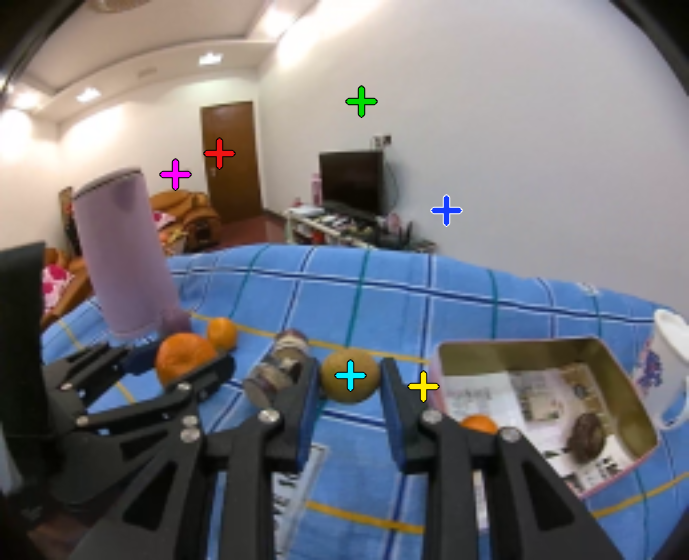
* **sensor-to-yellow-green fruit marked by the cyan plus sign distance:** 0.11 m.
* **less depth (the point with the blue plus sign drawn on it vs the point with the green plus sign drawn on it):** The point with the blue plus sign drawn on it.
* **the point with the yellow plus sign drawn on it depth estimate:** 0.22 m.
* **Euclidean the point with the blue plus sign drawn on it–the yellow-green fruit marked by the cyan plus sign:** 1.49 m.
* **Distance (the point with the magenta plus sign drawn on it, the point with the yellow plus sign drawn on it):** 4.50 m.
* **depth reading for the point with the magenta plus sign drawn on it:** 3.17 m.
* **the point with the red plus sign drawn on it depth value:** 3.45 m.
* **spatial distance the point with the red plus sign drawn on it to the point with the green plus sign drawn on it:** 2.97 m.
